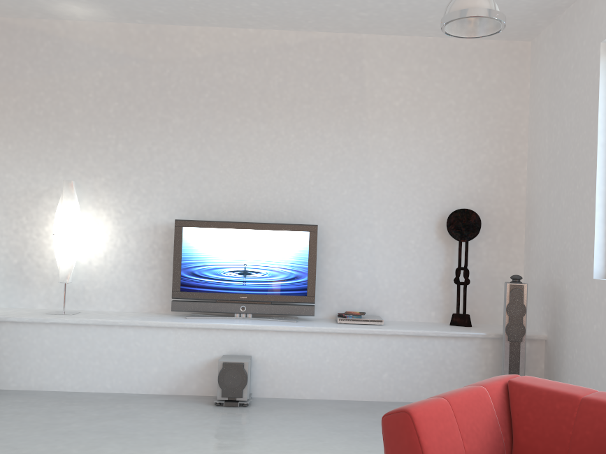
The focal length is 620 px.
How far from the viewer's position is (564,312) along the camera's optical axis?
5.12 m

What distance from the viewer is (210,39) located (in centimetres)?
620

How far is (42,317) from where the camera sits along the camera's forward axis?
550 centimetres

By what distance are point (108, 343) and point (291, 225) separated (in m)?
1.95

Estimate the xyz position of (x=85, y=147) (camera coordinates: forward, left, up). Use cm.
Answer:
(618, 214, 79)

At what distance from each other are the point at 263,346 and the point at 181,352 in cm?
73

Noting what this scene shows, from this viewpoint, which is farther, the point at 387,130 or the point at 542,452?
the point at 387,130

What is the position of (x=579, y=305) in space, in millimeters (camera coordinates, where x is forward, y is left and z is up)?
(4842, -2193, -623)

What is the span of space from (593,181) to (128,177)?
13.8 feet

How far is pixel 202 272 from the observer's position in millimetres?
5896

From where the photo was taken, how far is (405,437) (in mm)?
2633

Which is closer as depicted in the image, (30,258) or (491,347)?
(491,347)

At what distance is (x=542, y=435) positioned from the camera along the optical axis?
9.26 ft

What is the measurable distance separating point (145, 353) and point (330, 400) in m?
1.69

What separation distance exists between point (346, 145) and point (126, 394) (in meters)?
3.10

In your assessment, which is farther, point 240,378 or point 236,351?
point 236,351

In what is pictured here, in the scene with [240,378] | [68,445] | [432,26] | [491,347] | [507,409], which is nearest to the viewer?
[507,409]

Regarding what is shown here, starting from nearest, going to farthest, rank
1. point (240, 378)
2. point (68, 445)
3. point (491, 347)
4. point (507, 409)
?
point (507, 409) → point (68, 445) → point (240, 378) → point (491, 347)

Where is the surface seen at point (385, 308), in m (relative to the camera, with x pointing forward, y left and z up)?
(6.12, -0.82, -0.81)

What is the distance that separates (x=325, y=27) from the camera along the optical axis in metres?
6.07

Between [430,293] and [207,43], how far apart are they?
3.32 meters

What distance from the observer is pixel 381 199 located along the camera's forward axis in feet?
20.2

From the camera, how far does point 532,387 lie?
297cm
